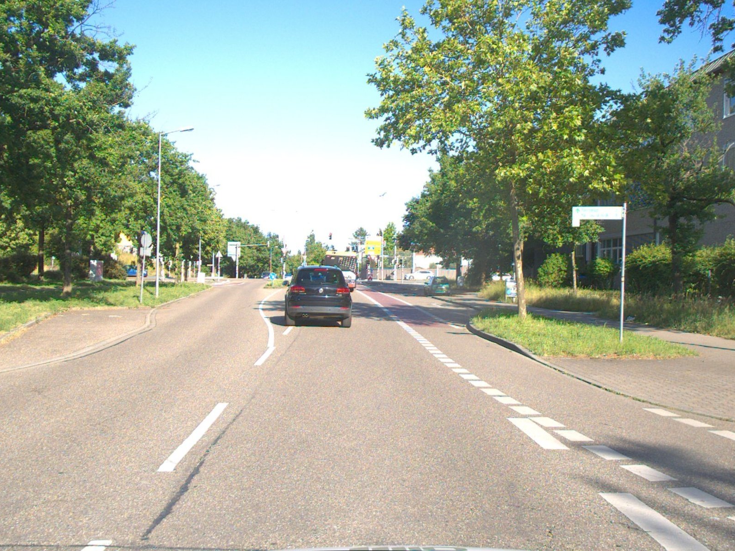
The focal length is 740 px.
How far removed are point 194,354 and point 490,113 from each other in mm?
10283

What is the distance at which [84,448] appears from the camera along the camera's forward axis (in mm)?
6443

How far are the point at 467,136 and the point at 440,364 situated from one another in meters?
10.3

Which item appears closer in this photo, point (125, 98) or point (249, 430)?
point (249, 430)

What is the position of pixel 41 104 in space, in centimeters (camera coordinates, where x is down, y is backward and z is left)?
(-413, -1873, 823)

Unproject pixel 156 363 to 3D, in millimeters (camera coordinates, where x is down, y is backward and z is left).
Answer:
(1406, -12482, 3538)

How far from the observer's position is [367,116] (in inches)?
773

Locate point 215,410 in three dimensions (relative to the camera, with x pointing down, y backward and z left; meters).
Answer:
(1.43, -8.25, 1.69)

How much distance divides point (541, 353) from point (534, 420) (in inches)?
262

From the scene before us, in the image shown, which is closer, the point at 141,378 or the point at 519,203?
the point at 141,378

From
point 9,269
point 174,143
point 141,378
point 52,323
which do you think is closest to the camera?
point 141,378

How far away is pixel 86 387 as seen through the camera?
9949 mm

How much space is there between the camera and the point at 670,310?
23.3 metres

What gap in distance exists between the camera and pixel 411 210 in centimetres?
7492

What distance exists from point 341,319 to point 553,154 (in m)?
7.05

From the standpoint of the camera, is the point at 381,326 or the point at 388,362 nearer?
the point at 388,362

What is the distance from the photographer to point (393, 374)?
11472 millimetres

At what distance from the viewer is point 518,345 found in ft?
52.1

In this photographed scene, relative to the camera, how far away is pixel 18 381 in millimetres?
10476

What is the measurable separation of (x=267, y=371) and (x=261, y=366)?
61 centimetres

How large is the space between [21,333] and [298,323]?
780 cm

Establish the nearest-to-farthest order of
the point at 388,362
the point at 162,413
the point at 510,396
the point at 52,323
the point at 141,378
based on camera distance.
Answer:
the point at 162,413, the point at 510,396, the point at 141,378, the point at 388,362, the point at 52,323

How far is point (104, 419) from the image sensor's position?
25.8 feet
